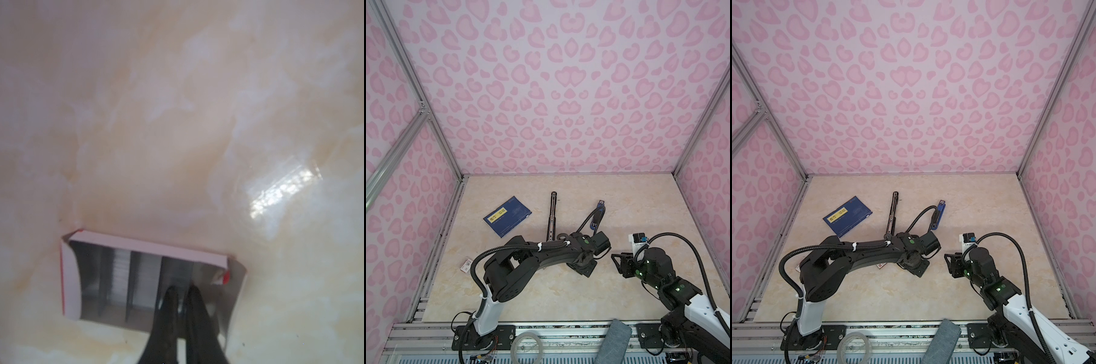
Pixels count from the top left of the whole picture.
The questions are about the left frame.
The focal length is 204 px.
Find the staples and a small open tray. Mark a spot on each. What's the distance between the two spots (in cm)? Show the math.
Staples: pixel (122, 276), depth ≈ 9.6 cm
Small open tray: pixel (150, 250), depth ≈ 8.8 cm
Offset across the image ≈ 2.0 cm
Depth offset = 9.6 − 8.8 = 0.8 cm
Total distance = √(offset across the image² + depth offset²) = √(2.0² + 0.8²) = 2.2 cm
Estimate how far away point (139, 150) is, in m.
0.080
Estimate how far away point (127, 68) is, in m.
0.073
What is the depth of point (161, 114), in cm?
7.6
